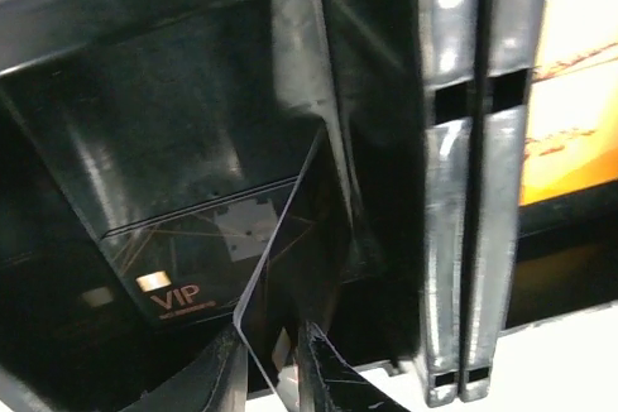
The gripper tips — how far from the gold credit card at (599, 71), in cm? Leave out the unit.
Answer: 14.1
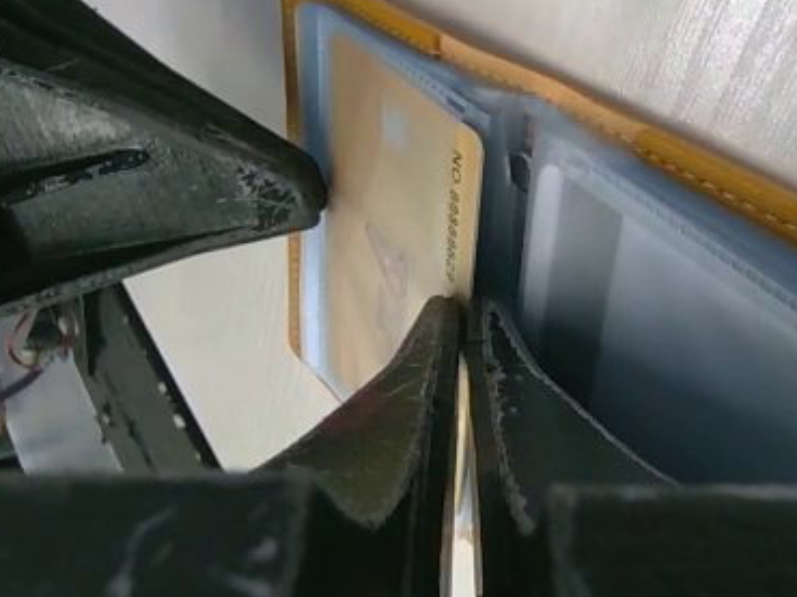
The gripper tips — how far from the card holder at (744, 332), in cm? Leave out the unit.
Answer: 6.2
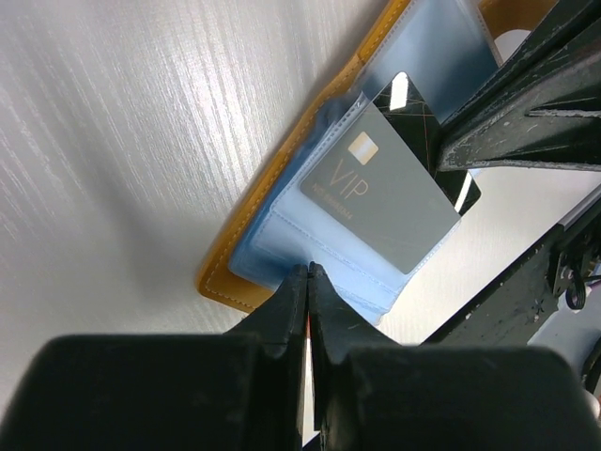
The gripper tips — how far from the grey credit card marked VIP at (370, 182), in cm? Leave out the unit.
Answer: 4.4
